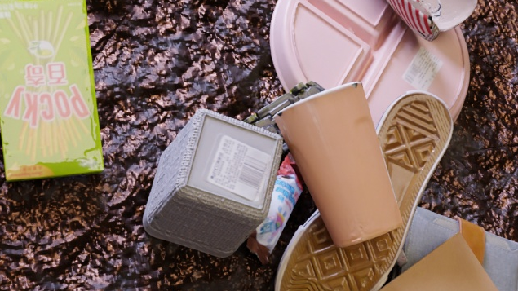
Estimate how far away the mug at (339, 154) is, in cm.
61.8
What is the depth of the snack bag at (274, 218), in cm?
69.4
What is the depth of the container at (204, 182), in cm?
64.0
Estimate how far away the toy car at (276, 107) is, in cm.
72.0
